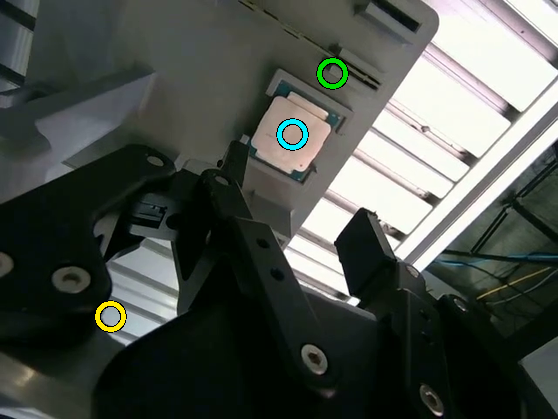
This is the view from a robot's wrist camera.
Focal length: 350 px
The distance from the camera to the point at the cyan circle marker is 23 cm.
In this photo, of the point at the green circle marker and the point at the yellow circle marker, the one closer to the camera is the point at the green circle marker.
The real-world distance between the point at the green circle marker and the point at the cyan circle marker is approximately 5 cm.
